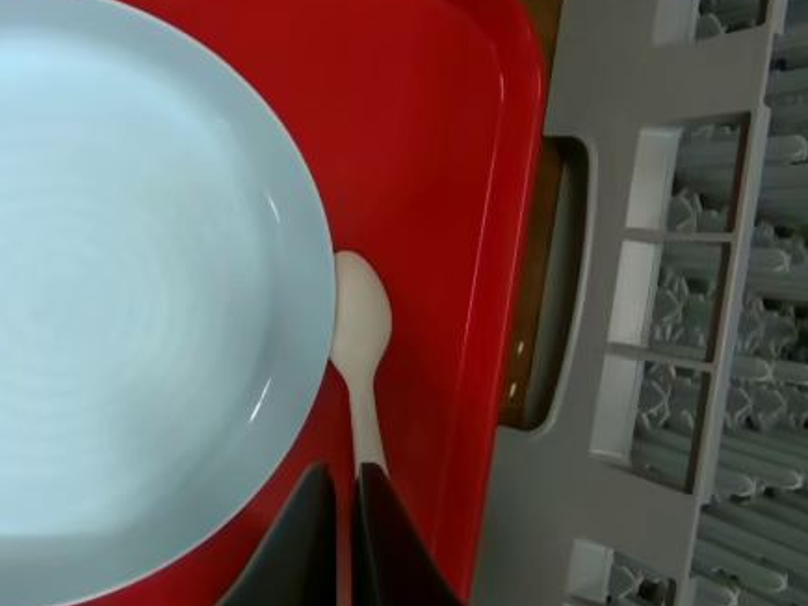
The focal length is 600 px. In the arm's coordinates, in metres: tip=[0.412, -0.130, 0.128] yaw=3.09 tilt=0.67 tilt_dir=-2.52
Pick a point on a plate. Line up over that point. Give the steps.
Plate: pixel (45, 248)
Spot straight below the gripper: (145, 356)
Error right in the picture ≈ -0.031 m
Error up in the picture ≈ 0.037 m
Picture right, in the arm's axes = (cos(yaw), sin(yaw)) = (cos(3.09), sin(3.09)) = (-0.999, 0.052)
Picture up, in the arm's axes = (-sin(yaw), cos(yaw)) = (-0.052, -0.999)
Move = error right × picture right + error up × picture up = -0.031 × (-0.999, 0.052) + 0.037 × (-0.052, -0.999) = (0.029, -0.039) m
New position = tip + move = (0.412, -0.130) + (0.029, -0.039) = (0.441, -0.169) m
Length of the move = √(0.029² + (-0.039)²) = 0.049 m
Lined up before the move (within 0.02 m)? 0.049 ≥ 0.02, so no
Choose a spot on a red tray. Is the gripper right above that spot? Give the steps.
Red tray: pixel (376, 36)
Spot straight below the gripper: (145, 356)
Error right in the picture ≈ 0.095 m
Error up in the picture ≈ 0.126 m
Picture right, in the arm's axes = (cos(yaw), sin(yaw)) = (cos(3.09), sin(3.09)) = (-0.999, 0.052)
Picture up, in the arm's axes = (-sin(yaw), cos(yaw)) = (-0.052, -0.999)
Move = error right × picture right + error up × picture up = 0.095 × (-0.999, 0.052) + 0.126 × (-0.052, -0.999) = (-0.101, -0.121) m
New position = tip + move = (0.412, -0.130) + (-0.101, -0.121) = (0.311, -0.251) m
Length of the move = √((-0.101)² + (-0.121)²) = 0.158 m
Lined up (within 0.02 m)? 0.158 ≥ 0.02, so no
